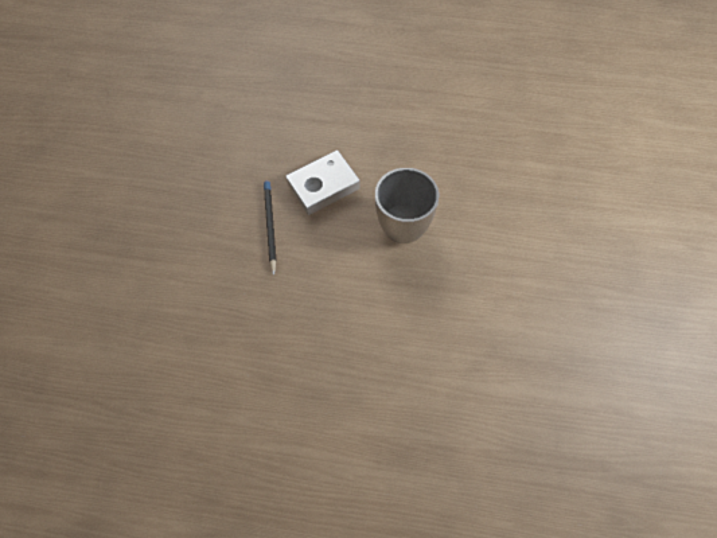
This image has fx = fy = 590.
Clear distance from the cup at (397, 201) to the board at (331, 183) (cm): 3.8
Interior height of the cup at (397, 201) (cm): 5.2
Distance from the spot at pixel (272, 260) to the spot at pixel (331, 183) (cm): 10.1
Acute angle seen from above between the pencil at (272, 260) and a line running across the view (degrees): 82
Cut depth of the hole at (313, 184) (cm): 1.3
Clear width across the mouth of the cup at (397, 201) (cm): 5.5
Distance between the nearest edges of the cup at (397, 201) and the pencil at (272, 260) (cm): 10.6
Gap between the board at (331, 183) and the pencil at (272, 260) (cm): 1.7
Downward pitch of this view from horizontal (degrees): 64
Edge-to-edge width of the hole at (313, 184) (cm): 1.9
